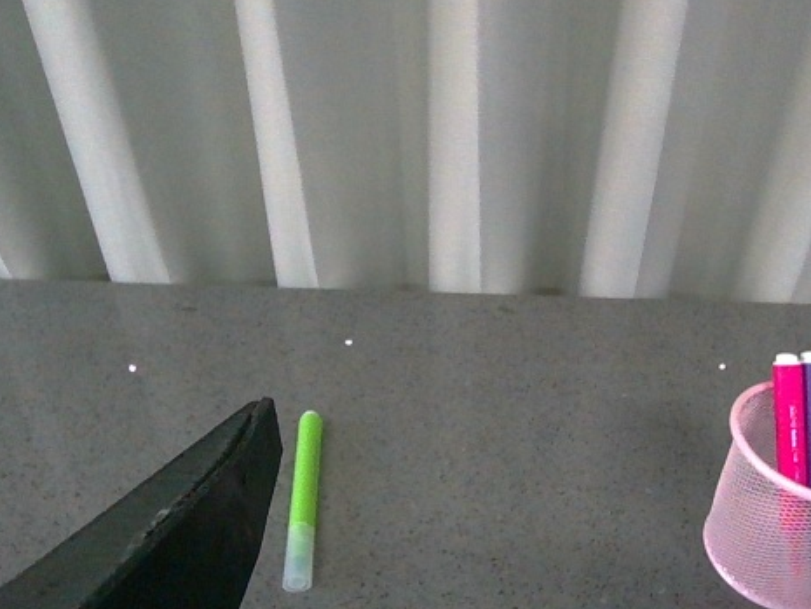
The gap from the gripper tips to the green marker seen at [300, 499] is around 365 mm.
